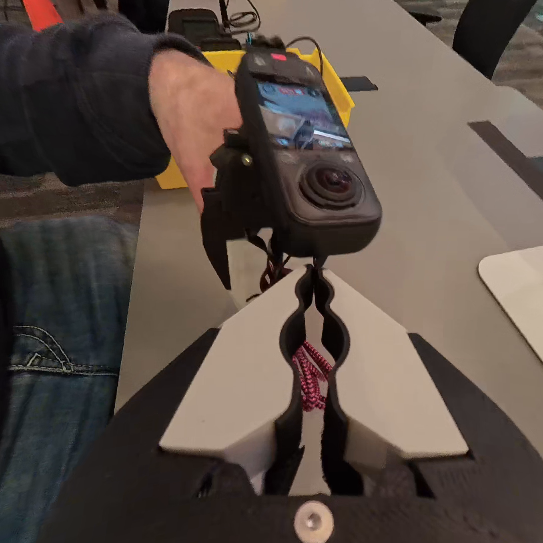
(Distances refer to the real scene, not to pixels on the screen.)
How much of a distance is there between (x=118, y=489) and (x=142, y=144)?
0.260m

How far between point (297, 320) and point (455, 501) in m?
0.063

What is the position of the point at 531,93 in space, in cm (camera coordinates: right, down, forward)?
(187.2, -126.8, 221.9)

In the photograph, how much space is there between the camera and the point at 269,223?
0.207m

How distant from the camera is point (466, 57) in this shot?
1116 millimetres

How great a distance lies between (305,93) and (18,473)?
369 millimetres

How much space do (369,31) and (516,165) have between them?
701mm

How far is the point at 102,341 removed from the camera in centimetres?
38.2

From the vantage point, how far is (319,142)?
5.60 inches

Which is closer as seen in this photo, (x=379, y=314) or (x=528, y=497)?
(x=528, y=497)

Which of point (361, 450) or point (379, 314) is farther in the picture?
point (379, 314)

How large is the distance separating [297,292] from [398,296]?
10.85 inches

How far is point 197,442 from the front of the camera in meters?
0.064

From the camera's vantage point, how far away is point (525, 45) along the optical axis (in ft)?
9.232

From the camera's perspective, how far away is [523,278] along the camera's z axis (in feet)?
1.151

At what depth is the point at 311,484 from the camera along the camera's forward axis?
24.0 centimetres

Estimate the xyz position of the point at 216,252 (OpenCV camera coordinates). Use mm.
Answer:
(-34, -11, 217)

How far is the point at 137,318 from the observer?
1.177ft

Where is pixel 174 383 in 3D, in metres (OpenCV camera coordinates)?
(-0.023, 0.027, 0.079)

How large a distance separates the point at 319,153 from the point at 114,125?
189mm
